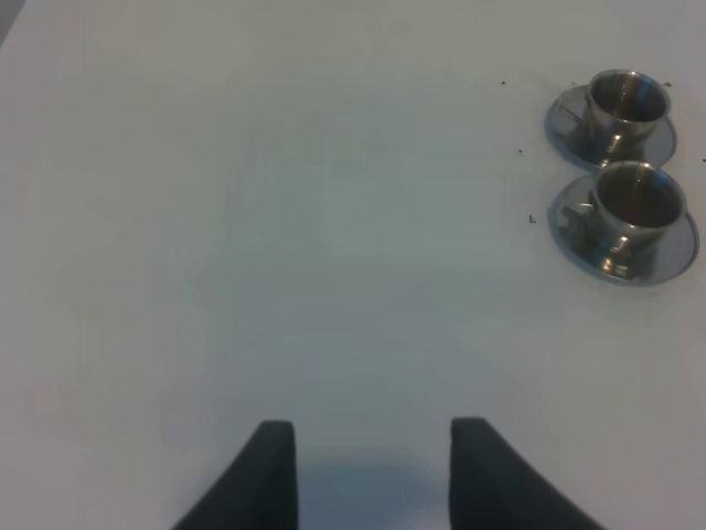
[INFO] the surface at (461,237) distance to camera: 413 millimetres
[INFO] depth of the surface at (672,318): 389 millimetres
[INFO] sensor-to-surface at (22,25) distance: 506 millimetres
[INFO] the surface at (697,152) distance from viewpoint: 462 millimetres
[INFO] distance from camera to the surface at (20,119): 453 millimetres
